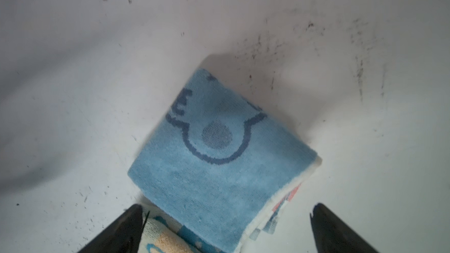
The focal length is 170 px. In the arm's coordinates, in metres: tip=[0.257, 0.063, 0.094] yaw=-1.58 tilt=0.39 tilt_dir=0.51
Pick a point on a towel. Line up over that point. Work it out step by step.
Towel: pixel (221, 162)
Going straight down, the gripper lands at: (241, 166)
Error right in the image ≈ -0.019 m
Error up in the image ≈ 0.002 m
Image right, in the arm's axes = (cos(yaw), sin(yaw)) = (cos(-1.58), sin(-1.58)) = (-0.009, -1.000)
Image up, in the arm's axes = (-sin(yaw), cos(yaw)) = (1.000, -0.009)
Move = error right · image right + error up · image up = -0.019 · (-0.009, -1.000) + 0.002 · (1.000, -0.009) = (0.002, 0.019) m
New position = tip + move = (0.257, 0.063) + (0.002, 0.019) = (0.259, 0.082) m
Length of the move = √(0.002² + 0.019²) = 0.019 m
Already lined up (within 0.02 m)? 0.019 < 0.02, so yes
